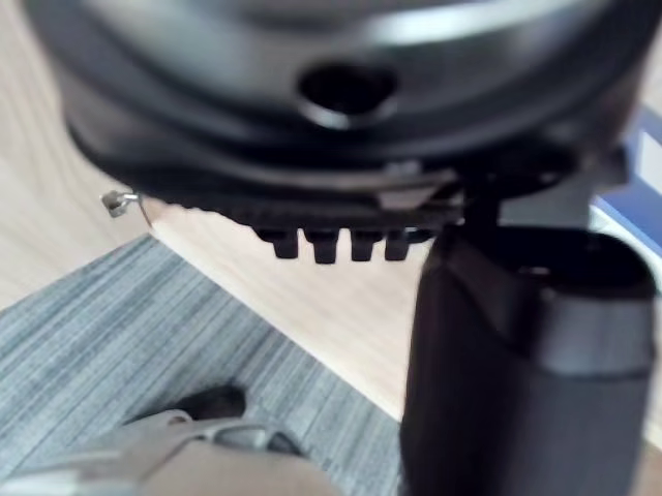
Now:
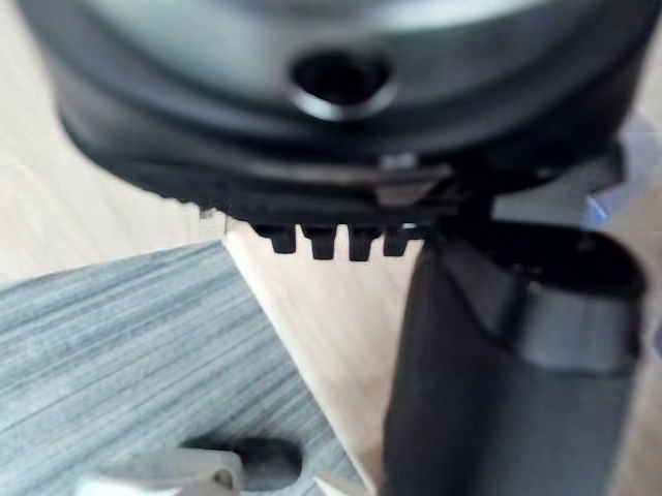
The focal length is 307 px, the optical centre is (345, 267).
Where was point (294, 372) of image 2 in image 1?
[270, 330]
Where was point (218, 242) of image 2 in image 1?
[148, 236]
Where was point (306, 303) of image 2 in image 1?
[257, 265]
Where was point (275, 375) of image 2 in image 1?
[253, 339]
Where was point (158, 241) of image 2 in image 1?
[80, 253]
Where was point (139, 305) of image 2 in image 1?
[89, 322]
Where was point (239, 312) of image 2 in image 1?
[196, 296]
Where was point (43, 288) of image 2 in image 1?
out of view
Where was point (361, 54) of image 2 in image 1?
moved
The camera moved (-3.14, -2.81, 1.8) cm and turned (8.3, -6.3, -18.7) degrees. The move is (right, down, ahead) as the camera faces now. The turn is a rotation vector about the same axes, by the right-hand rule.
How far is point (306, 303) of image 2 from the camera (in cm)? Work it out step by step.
Match in image 1: (257, 265)
Lens distortion: small
With the camera's turn undone = (257, 265) rotated by (-8.3, 6.3, 18.7) degrees = (290, 286)
Shift in y = 286 - 303 = -17 px
Pixels from centre = 286 - 267 = 19 px
Depth = (focal length × move down - pixels from centre × move ahead) / shift = (307 × (-2.81) - 19 × 1.8) / (-17) = (-862.67 - 34.2) / (-17) = -896.87 / (-17) = 52.8 cm
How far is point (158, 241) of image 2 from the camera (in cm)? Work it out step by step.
Match in image 1: (80, 253)
Lens distortion: small
With the camera's turn undone = (80, 253) rotated by (-8.3, 6.3, 18.7) degrees = (146, 225)
Shift in y = 225 - 241 = -16 px
Pixels from centre = 225 - 267 = -42 px
Depth = (focal length × move down - pixels from centre × move ahead) / shift = (307 × (-2.81) - (-42) × 1.8) / (-16) = (-862.67 - (-75.6)) / (-16) = -787.07 / (-16) = 49.2 cm
